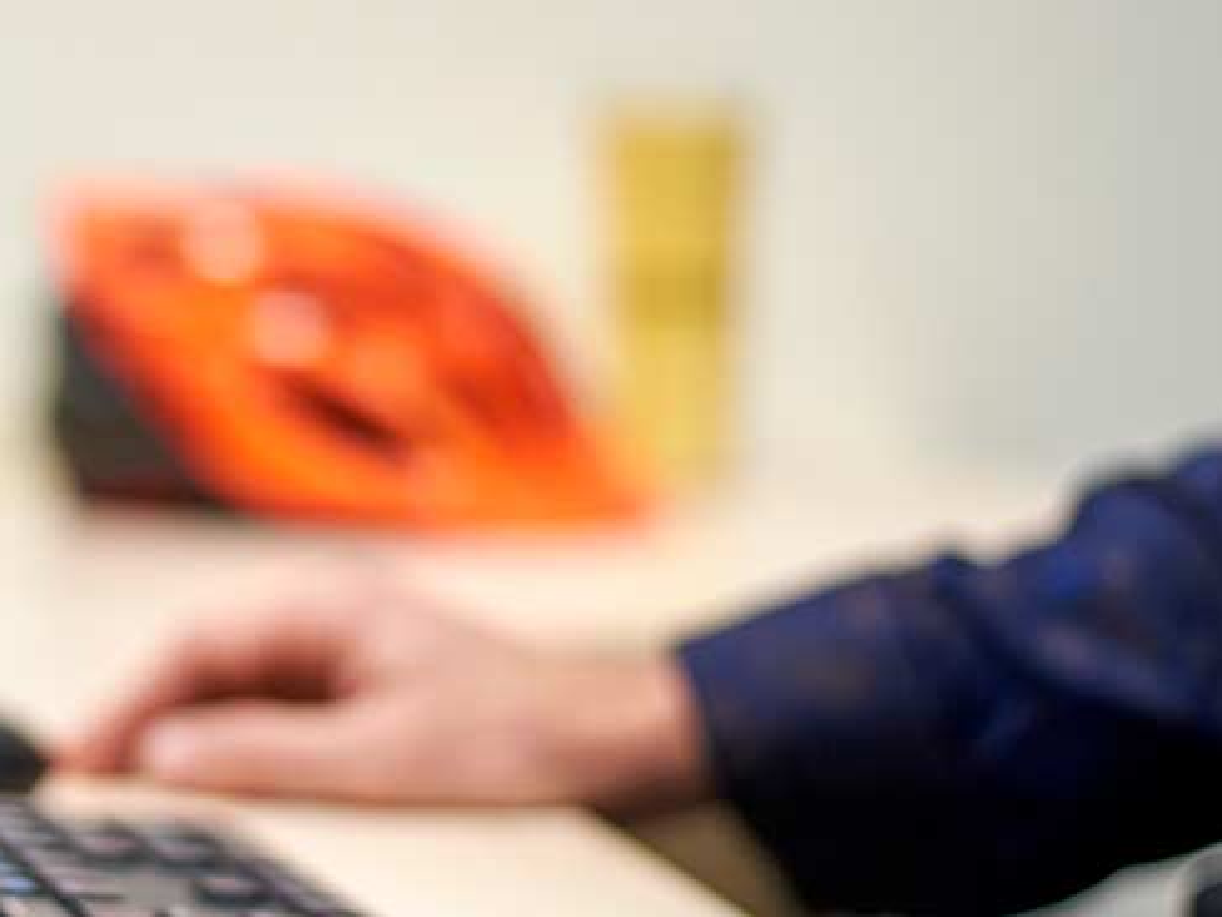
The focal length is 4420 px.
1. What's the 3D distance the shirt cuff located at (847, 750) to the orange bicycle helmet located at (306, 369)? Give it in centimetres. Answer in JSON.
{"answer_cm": 44}
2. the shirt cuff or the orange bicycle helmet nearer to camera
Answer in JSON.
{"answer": "shirt cuff"}
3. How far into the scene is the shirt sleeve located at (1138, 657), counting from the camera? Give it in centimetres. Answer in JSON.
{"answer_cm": 127}
